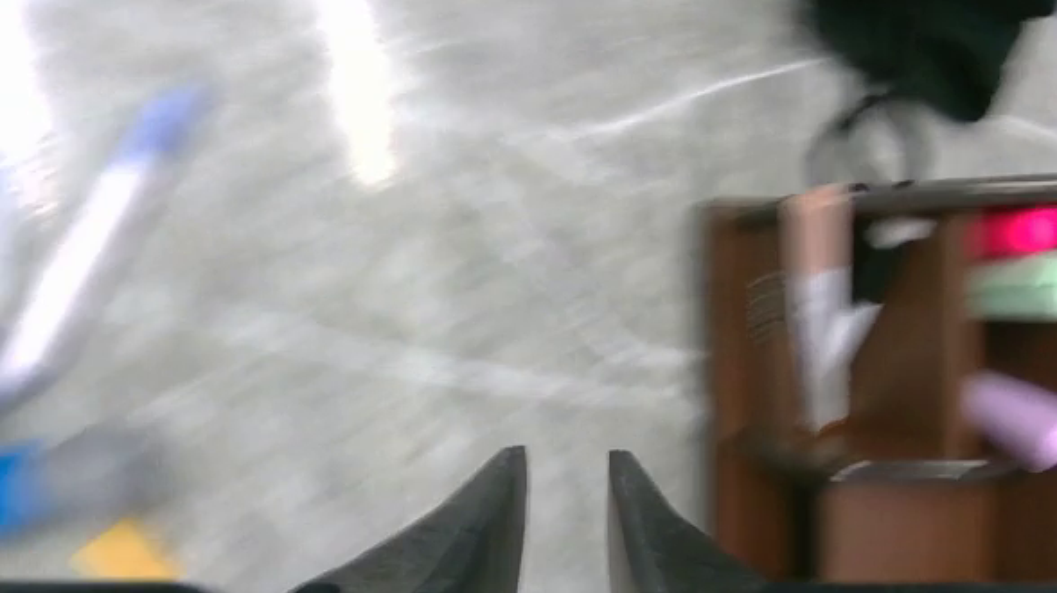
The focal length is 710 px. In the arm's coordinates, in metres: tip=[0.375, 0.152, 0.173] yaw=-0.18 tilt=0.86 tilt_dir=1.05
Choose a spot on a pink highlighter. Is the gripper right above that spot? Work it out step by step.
Pink highlighter: at (1036, 229)
Spot straight below the gripper: (445, 391)
Gap right in the picture ≈ 0.188 m
Gap up in the picture ≈ 0.063 m
Picture right, in the arm's axes = (cos(yaw), sin(yaw)) = (cos(-0.18), sin(-0.18)) = (0.984, -0.179)
Picture up, in the arm's axes = (-sin(yaw), cos(yaw)) = (0.179, 0.984)
Move = gap right · picture right + gap up · picture up = 0.188 · (0.984, -0.179) + 0.063 · (0.179, 0.984) = (0.196, 0.028) m
New position = tip + move = (0.375, 0.152) + (0.196, 0.028) = (0.571, 0.180) m
Distance to move = √(0.196² + 0.028²) = 0.198 m
Lined up (within 0.02 m)? 0.198 ≥ 0.02, so no
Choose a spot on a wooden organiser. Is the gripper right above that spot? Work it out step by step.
Wooden organiser: at (896, 496)
Spot straight below the gripper: (445, 391)
Gap right in the picture ≈ 0.163 m
Gap up in the picture ≈ -0.040 m
Picture right, in the arm's axes = (cos(yaw), sin(yaw)) = (cos(-0.18), sin(-0.18)) = (0.984, -0.179)
Picture up, in the arm's axes = (-sin(yaw), cos(yaw)) = (0.179, 0.984)
Move = gap right · picture right + gap up · picture up = 0.163 · (0.984, -0.179) + (-0.040) · (0.179, 0.984) = (0.153, -0.069) m
New position = tip + move = (0.375, 0.152) + (0.153, -0.069) = (0.528, 0.083) m
Distance to move = √(0.153² + (-0.069)²) = 0.168 m
Lined up (within 0.02 m)? 0.168 ≥ 0.02, so no
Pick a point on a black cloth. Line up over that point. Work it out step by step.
Black cloth: at (928, 22)
Spot straight below the gripper: (445, 391)
Gap right in the picture ≈ 0.233 m
Gap up in the picture ≈ 0.176 m
Picture right, in the arm's axes = (cos(yaw), sin(yaw)) = (cos(-0.18), sin(-0.18)) = (0.984, -0.179)
Picture up, in the arm's axes = (-sin(yaw), cos(yaw)) = (0.179, 0.984)
Move = gap right · picture right + gap up · picture up = 0.233 · (0.984, -0.179) + 0.176 · (0.179, 0.984) = (0.261, 0.131) m
New position = tip + move = (0.375, 0.152) + (0.261, 0.131) = (0.636, 0.283) m
Distance to move = √(0.261² + 0.131²) = 0.292 m
Already lined up (within 0.02 m)? 0.292 ≥ 0.02, so no
